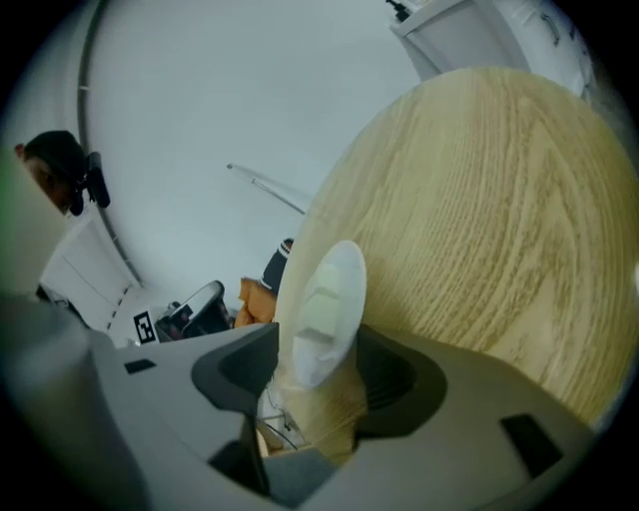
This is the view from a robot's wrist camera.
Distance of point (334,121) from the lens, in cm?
Maybe 54.9 cm.
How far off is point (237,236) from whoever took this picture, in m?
The depth is 1.030 m.
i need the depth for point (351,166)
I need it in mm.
I'd say 299 mm.
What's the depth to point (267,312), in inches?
Somewhere near 55.3 in.
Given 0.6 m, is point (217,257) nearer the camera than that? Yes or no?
no
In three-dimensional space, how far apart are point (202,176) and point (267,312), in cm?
Somewhere around 127.3 cm.
